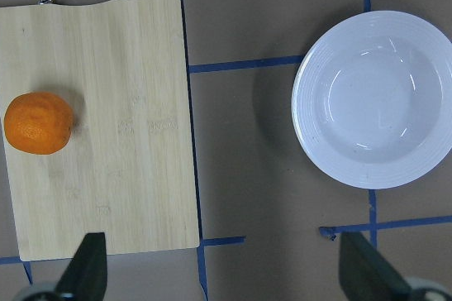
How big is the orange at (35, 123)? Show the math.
True size ≈ 7.9 cm
Opposite edges: (3, 123), (75, 123)
Apparent size = 75 - 3 = 72 px
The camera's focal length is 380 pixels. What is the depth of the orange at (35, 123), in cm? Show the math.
Depth = focal length * true size / apparent size = 380 * 7.9 / 72 = 41.7 cm
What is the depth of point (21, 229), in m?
0.508
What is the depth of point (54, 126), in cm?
43.0
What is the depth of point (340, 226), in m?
0.527
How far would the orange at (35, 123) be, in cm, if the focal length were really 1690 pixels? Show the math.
Depth = focal length * true size / apparent size = 1690 * 7.9 / 72 = 185.4 cm
